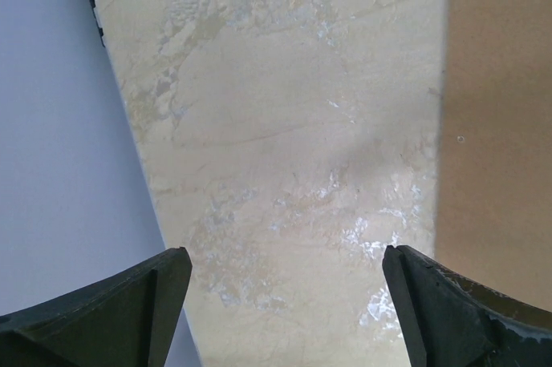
### How far is the plain brown backing board at pixel (539, 203) laterally from where the fingertips are?
right: 0.158 m

